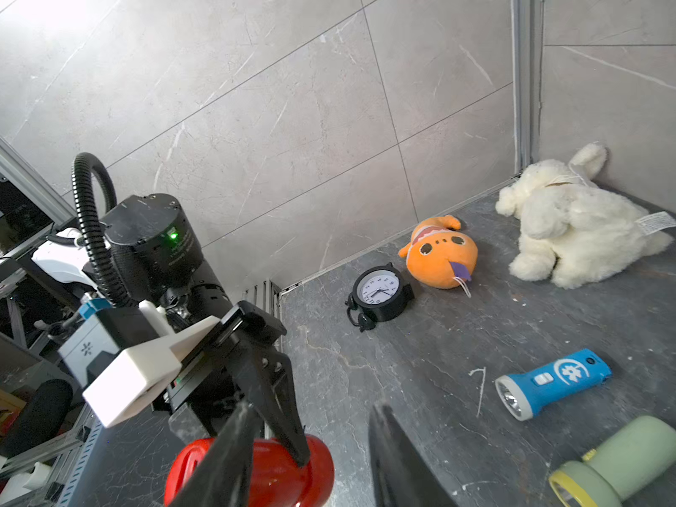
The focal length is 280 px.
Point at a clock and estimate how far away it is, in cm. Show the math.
Position in the image: (381, 294)
Edge pixels: (361, 274), (390, 319)
Apparent size = √((390 − 361)² + (319 − 274)²) = 54 px
Physical size ≈ 10.6 cm
Depth = focal length × physical size / apparent size = 280 × 10.6 / 54 = 55.0 cm
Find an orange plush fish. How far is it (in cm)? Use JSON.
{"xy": [440, 254], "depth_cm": 48.2}
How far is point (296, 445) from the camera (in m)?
0.187
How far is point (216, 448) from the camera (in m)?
0.070
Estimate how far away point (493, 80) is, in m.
0.607
